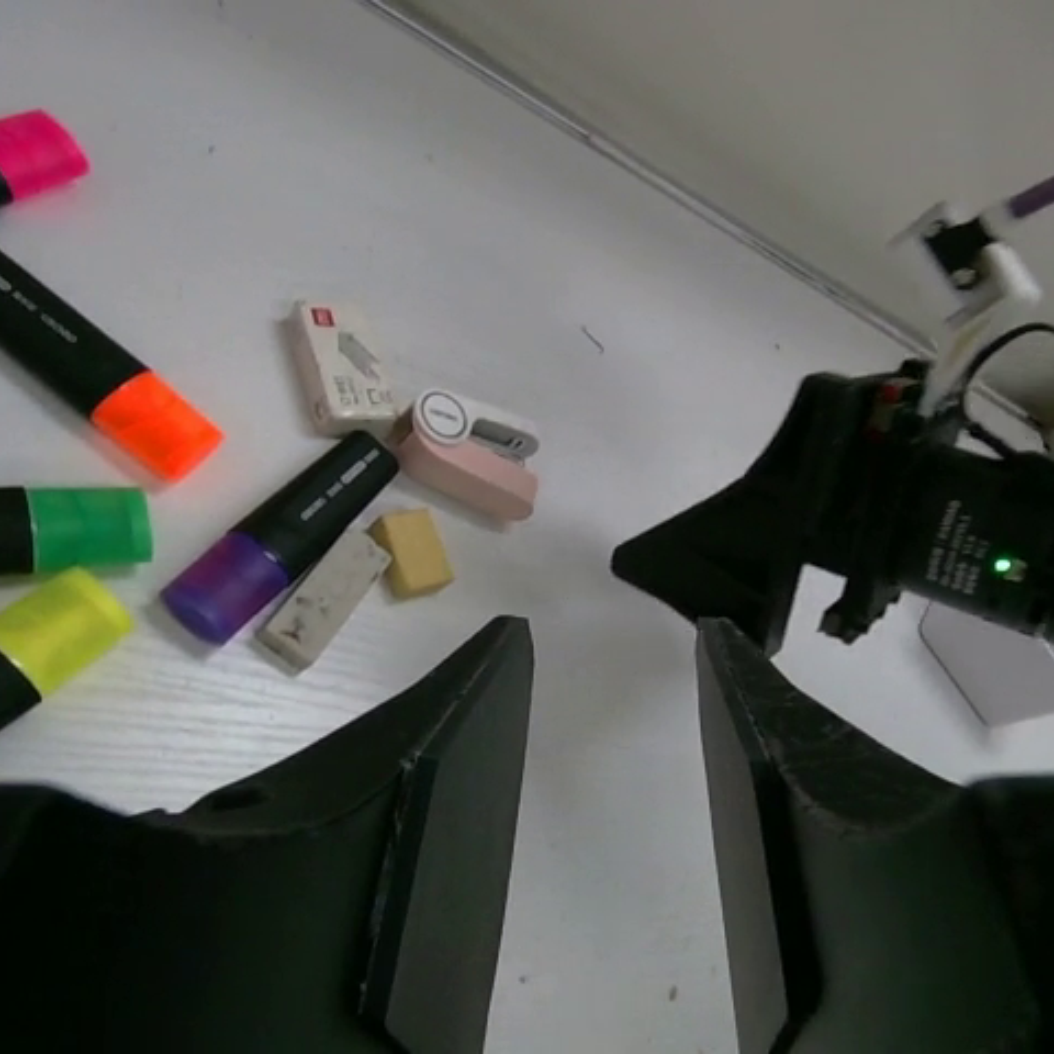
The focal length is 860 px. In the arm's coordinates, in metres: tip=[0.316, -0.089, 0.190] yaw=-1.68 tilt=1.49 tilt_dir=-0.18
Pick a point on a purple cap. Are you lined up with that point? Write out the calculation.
Purple cap: at (231, 582)
Where the gripper would land if lowered vertically: (263, 842)
Error right in the picture ≈ -0.034 m
Error up in the picture ≈ 0.073 m
Picture right, in the arm's axes = (cos(yaw), sin(yaw)) = (cos(-1.68), sin(-1.68)) = (-0.109, -0.994)
Picture up, in the arm's axes = (-sin(yaw), cos(yaw)) = (0.994, -0.109)
Move = error right * picture right + error up * picture up = -0.034 * (-0.109, -0.994) + 0.073 * (0.994, -0.109) = (0.076, 0.026) m
Target = tip + move = (0.316, -0.089) + (0.076, 0.026) = (0.392, -0.063) m
Distance to move = sqrt(0.076^2 + 0.026^2) = 0.080 m
Lined up (within 0.02 m)? 0.080 >= 0.02, so no
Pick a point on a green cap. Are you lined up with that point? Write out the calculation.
Green cap: at (99, 525)
Where the gripper would land if lowered vertically: (263, 842)
Error right in the picture ≈ -0.075 m
Error up in the picture ≈ 0.078 m
Picture right, in the arm's axes = (cos(yaw), sin(yaw)) = (cos(-1.68), sin(-1.68)) = (-0.109, -0.994)
Picture up, in the arm's axes = (-sin(yaw), cos(yaw)) = (0.994, -0.109)
Move = error right * picture right + error up * picture up = -0.075 * (-0.109, -0.994) + 0.078 * (0.994, -0.109) = (0.086, 0.066) m
Target = tip + move = (0.316, -0.089) + (0.086, 0.066) = (0.402, -0.023) m
Distance to move = sqrt(0.086^2 + 0.066^2) = 0.108 m
Lined up (within 0.02 m)? 0.108 >= 0.02, so no
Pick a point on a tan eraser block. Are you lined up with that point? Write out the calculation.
Tan eraser block: at (407, 536)
Where the gripper would land if lowered vertically: (263, 842)
Error right in the picture ≈ 0.023 m
Error up in the picture ≈ 0.117 m
Picture right, in the arm's axes = (cos(yaw), sin(yaw)) = (cos(-1.68), sin(-1.68)) = (-0.109, -0.994)
Picture up, in the arm's axes = (-sin(yaw), cos(yaw)) = (0.994, -0.109)
Move = error right * picture right + error up * picture up = 0.023 * (-0.109, -0.994) + 0.117 * (0.994, -0.109) = (0.114, -0.036) m
Target = tip + move = (0.316, -0.089) + (0.114, -0.036) = (0.430, -0.125) m
Distance to move = sqrt(0.114^2 + (-0.036)^2) = 0.120 m
Lined up (within 0.02 m)? 0.120 >= 0.02, so no
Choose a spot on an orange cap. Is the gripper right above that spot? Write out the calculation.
Orange cap: at (143, 416)
Where the gripper would land if lowered vertically: (263, 842)
Error right in the picture ≈ -0.075 m
Error up in the picture ≈ 0.123 m
Picture right, in the arm's axes = (cos(yaw), sin(yaw)) = (cos(-1.68), sin(-1.68)) = (-0.109, -0.994)
Picture up, in the arm's axes = (-sin(yaw), cos(yaw)) = (0.994, -0.109)
Move = error right * picture right + error up * picture up = -0.075 * (-0.109, -0.994) + 0.123 * (0.994, -0.109) = (0.130, 0.061) m
Target = tip + move = (0.316, -0.089) + (0.130, 0.061) = (0.446, -0.028) m
Distance to move = sqrt(0.130^2 + 0.061^2) = 0.144 m
Lined up (within 0.02 m)? 0.144 >= 0.02, so no
